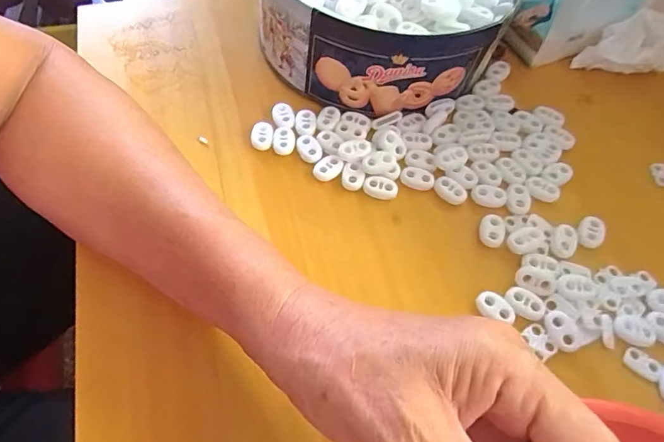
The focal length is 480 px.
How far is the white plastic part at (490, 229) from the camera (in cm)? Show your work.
Edge pixels: (492, 213), (492, 248)
Real size: about 2.2 cm
Apparent size = 248 - 213 = 35 px
Distance = focal length * real size / apparent size = 480 * 2.2 / 35 = 30.2 cm
